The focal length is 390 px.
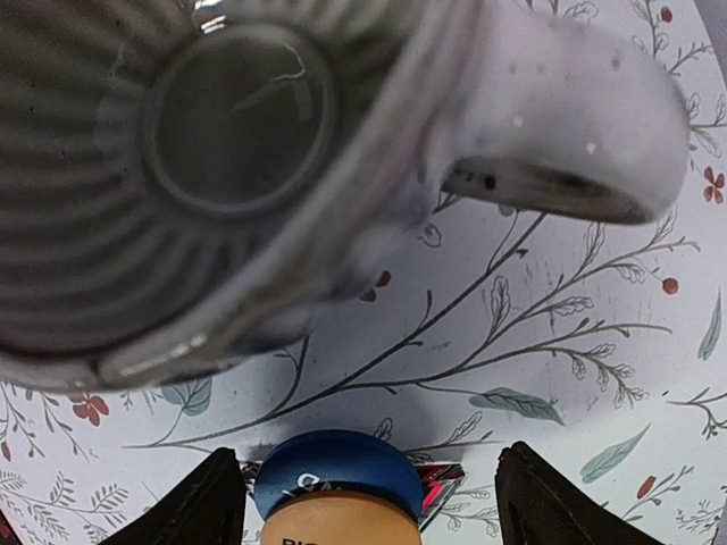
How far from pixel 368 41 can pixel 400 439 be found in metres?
0.112

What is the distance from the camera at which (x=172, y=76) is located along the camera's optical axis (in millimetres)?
89

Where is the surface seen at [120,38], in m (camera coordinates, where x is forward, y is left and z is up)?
(0.076, 0.065, 0.062)

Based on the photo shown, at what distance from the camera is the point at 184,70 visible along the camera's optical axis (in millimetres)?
89

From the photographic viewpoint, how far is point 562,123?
96 millimetres

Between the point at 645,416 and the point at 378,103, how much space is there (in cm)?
13.8

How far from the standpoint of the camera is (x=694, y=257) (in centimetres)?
10.1

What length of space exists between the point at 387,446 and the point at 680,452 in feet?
0.421

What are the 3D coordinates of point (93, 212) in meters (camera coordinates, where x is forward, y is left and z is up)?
(0.086, 0.073, 0.015)

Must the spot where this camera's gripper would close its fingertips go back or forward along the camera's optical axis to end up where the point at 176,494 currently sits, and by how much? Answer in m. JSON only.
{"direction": "back", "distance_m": 0.024}

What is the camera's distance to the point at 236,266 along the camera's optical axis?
9.8 cm

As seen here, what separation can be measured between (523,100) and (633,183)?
4.4 cm

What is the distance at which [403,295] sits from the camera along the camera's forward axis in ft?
0.336

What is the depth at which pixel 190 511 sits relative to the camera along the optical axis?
0.227ft

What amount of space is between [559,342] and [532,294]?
1.8 cm

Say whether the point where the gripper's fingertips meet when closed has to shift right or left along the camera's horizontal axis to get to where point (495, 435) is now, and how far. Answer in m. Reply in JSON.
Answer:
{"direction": "right", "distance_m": 0.039}

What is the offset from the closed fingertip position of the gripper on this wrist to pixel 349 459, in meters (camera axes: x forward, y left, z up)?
(0.001, 0.006, 0.002)

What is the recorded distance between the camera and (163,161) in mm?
93

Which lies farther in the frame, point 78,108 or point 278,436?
point 278,436

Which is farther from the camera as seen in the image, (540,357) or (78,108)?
(540,357)

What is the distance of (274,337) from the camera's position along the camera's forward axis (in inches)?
4.10

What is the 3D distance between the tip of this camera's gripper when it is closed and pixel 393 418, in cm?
1.8

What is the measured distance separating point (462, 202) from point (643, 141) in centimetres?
6.7

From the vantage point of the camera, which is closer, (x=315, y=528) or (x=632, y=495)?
(x=315, y=528)

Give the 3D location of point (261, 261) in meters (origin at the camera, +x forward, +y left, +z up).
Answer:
(0.098, 0.027, 0.002)
